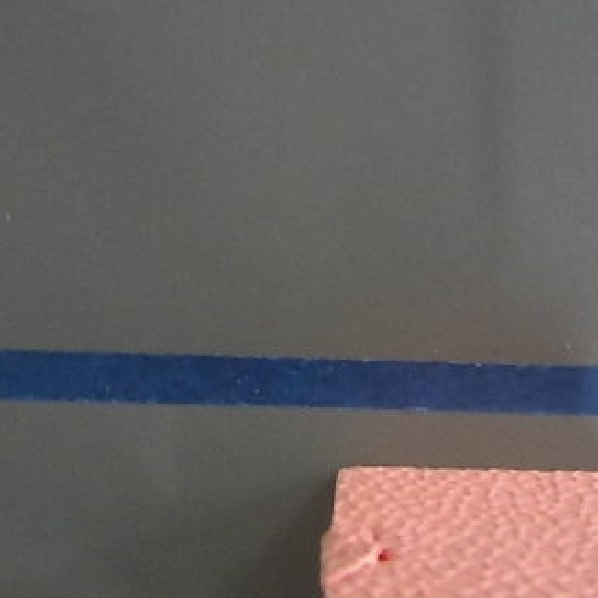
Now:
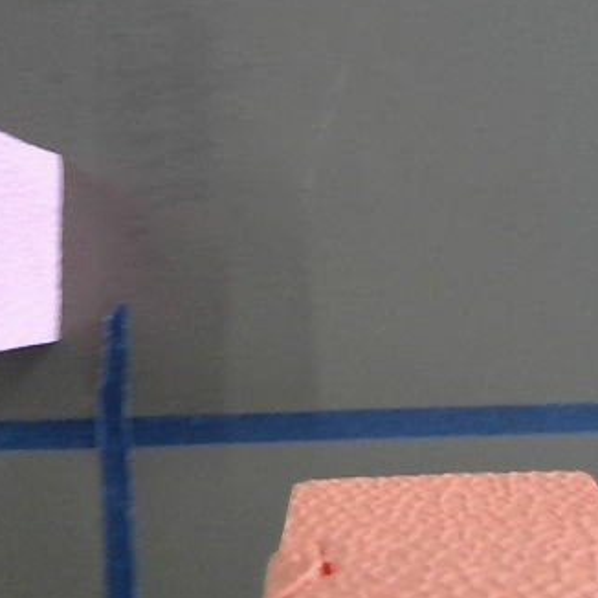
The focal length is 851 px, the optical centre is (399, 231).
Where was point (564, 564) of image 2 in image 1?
moved
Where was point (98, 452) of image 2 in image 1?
out of view
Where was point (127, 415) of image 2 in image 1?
out of view
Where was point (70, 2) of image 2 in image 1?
out of view
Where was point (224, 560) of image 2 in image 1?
out of view
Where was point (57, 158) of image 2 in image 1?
out of view
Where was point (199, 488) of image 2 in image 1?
out of view
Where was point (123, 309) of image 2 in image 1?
out of view
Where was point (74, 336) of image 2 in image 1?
out of view
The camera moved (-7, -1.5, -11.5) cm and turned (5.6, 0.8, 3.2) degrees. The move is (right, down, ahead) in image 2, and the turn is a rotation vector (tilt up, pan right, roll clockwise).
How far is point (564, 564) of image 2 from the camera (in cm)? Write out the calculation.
Match in image 1: it moved, so can't triangulate
Depth by eye ~ 12.0 cm
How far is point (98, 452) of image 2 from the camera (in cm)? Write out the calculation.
Match in image 1: out of view, so can't triangulate
Depth by eye ~ 27.0 cm
